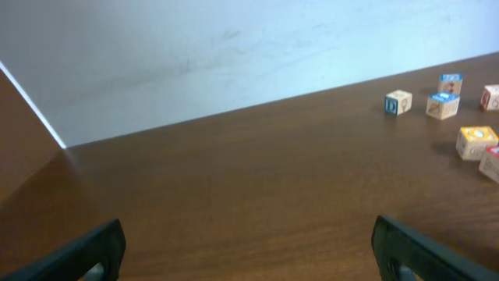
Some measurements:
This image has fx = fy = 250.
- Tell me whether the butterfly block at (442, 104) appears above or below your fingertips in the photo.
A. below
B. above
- B. above
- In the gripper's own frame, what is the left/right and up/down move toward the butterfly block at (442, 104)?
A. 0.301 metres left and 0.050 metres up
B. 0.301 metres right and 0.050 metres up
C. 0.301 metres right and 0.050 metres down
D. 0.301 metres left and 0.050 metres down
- C. 0.301 metres right and 0.050 metres down
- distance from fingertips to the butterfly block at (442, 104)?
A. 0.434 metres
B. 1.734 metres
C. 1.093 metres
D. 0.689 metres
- A. 0.434 metres
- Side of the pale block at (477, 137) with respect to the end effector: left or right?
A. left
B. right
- B. right
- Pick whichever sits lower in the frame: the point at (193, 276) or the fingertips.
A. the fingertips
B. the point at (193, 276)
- B. the point at (193, 276)
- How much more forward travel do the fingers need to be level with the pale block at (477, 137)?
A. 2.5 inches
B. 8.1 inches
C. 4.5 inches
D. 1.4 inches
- B. 8.1 inches
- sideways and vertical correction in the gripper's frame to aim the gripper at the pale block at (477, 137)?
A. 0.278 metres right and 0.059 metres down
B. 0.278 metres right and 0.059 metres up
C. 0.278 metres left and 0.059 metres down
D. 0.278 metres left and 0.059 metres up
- A. 0.278 metres right and 0.059 metres down
